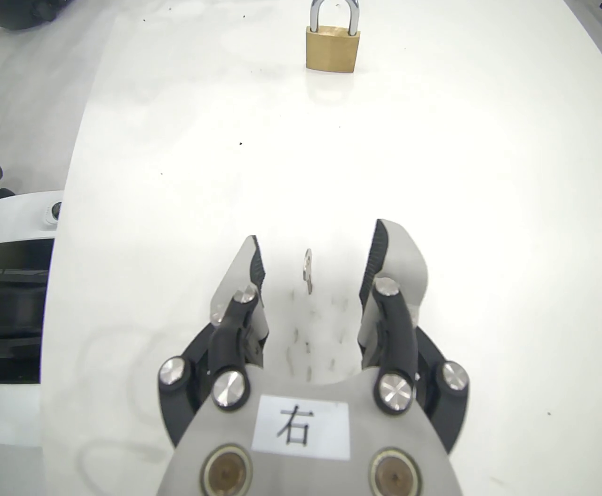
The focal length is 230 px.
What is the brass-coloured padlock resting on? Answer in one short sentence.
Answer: The padlock is resting on a white tabletop.
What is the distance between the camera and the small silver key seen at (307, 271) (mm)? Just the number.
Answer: 153
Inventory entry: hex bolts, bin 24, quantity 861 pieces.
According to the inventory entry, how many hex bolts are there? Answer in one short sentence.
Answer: There are 861 hex bolts.
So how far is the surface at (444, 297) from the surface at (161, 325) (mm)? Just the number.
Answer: 191
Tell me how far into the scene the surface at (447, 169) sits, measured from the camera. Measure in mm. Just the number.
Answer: 176
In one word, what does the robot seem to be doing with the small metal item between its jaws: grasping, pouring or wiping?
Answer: Grasping
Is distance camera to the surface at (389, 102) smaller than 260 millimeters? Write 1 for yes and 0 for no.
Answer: 1
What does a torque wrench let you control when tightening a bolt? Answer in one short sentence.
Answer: A torque wrench lets you control how much turning force is applied to the bolt.
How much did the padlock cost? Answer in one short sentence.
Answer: The photo can't show what the padlock cost, so I can't tell.
